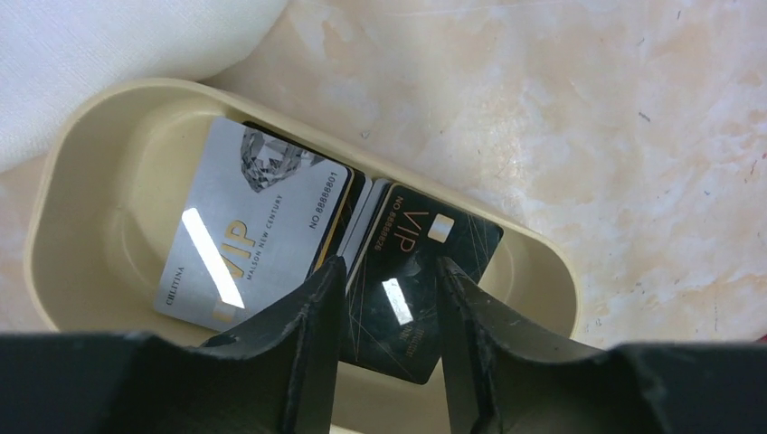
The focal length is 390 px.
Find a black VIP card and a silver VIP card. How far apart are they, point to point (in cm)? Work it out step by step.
Black VIP card: pixel (424, 231), depth: about 16.7 cm
Silver VIP card: pixel (269, 190), depth: about 15.3 cm
Offset across the image: about 6.4 cm
Depth offset = 16.7 - 15.3 = 1.4 cm
Total distance = sqrt(offset across the image^2 + depth offset^2) = sqrt(6.4^2 + 1.4^2) = 6.6 cm
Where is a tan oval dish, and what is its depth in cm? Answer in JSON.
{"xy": [120, 165], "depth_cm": 15.2}
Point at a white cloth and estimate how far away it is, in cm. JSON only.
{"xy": [78, 44], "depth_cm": 12.4}
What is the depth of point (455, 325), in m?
0.10
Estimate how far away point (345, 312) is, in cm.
17.2
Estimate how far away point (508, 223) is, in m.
0.15
